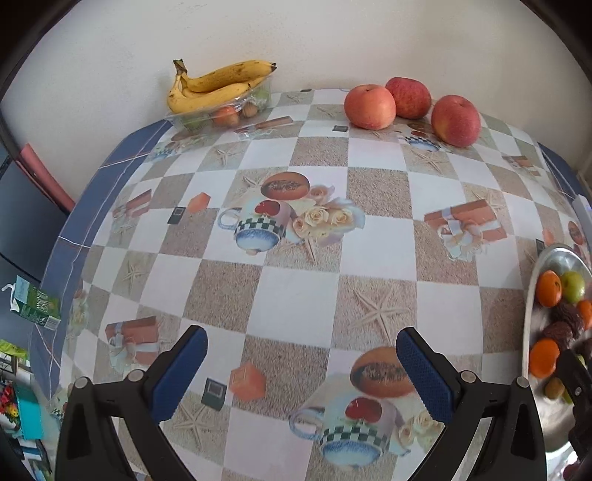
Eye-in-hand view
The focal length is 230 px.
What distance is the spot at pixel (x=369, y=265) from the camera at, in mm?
Estimated at 179 mm.

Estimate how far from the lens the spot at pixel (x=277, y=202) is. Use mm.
Around 221 mm.

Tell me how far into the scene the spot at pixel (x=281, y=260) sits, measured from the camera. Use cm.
Somewhere near 19.2 cm.

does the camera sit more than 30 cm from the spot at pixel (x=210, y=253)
No.

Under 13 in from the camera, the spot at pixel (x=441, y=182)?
Yes.

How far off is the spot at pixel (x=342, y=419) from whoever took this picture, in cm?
It's roughly 12.9 cm from the lens.

